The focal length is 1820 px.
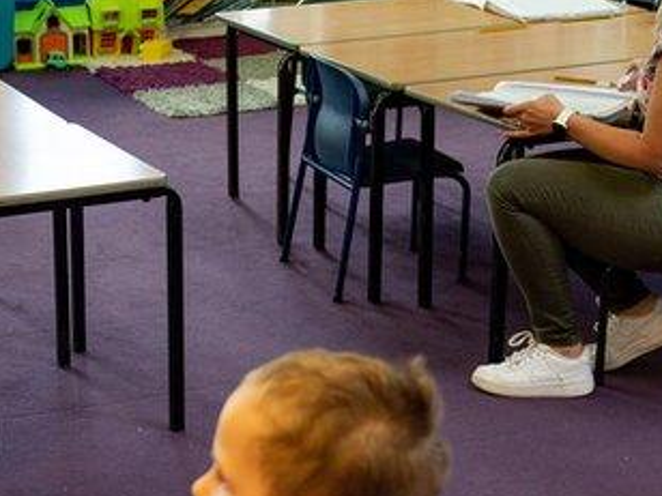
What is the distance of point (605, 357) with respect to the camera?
465 cm

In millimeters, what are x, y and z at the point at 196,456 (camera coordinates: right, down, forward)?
(-306, 475, 4130)

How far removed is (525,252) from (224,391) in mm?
815

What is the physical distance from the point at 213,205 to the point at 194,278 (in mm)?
756

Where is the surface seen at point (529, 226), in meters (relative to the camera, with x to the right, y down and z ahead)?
(0.48, -0.05, 4.50)

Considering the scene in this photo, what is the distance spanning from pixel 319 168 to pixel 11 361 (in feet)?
3.58

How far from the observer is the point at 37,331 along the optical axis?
494cm

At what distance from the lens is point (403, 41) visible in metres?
5.34

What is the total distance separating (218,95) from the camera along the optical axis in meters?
7.51

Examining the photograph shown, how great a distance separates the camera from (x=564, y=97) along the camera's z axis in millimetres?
4597

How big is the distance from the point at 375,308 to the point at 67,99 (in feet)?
9.18

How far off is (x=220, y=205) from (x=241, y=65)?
6.85 ft

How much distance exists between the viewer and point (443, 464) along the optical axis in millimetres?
1700

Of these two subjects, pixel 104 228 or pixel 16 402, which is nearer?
pixel 16 402

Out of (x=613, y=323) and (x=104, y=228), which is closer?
(x=613, y=323)

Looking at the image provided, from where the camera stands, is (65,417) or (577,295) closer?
(65,417)

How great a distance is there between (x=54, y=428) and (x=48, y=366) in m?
0.43

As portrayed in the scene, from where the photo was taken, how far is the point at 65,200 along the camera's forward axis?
3.86m

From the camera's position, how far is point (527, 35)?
17.8 feet

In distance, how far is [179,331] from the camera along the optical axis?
164 inches

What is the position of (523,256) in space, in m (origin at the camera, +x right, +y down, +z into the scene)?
(0.47, 0.02, 4.53)
